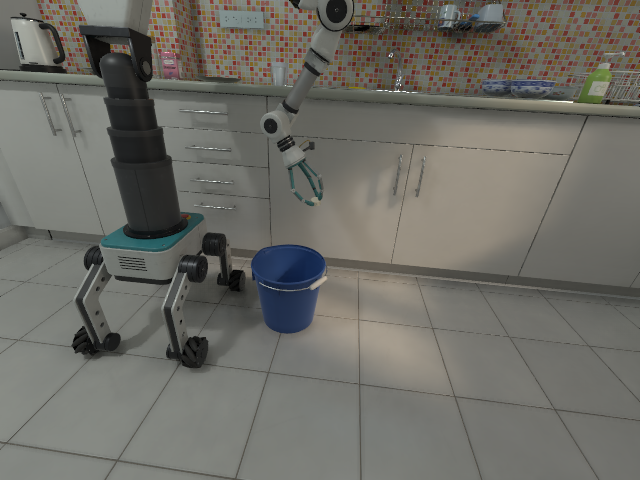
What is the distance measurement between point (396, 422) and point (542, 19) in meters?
1.916

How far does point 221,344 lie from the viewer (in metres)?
1.068

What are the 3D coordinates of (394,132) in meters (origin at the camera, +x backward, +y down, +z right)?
(-1.165, -0.429, 0.297)

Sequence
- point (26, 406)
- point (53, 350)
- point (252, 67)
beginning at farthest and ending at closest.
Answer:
point (252, 67), point (53, 350), point (26, 406)

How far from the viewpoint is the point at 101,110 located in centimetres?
125.0

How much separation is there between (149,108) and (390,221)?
0.996m

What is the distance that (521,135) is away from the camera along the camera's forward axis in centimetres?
112.1

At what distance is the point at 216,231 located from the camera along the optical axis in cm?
146.0

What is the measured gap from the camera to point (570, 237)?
1.280m

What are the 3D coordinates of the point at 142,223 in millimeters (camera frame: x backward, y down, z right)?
(-912, -52, -555)

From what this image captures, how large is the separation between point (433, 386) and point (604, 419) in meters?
0.502

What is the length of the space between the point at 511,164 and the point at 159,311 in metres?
1.551

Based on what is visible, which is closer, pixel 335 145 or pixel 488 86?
pixel 335 145

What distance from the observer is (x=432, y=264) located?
141.4 centimetres

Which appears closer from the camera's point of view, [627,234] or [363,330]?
[363,330]

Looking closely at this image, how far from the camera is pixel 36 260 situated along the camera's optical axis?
1486 millimetres

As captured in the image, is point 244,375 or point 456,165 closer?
point 244,375

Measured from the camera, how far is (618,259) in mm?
1302

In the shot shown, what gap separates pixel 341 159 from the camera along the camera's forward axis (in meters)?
1.235

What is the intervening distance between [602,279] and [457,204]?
79.3 centimetres

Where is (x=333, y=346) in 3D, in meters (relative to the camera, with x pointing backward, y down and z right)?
(-1.086, 0.396, 0.050)

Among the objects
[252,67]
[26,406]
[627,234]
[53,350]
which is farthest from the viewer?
[252,67]

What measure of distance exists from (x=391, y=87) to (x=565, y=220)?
107.5 cm
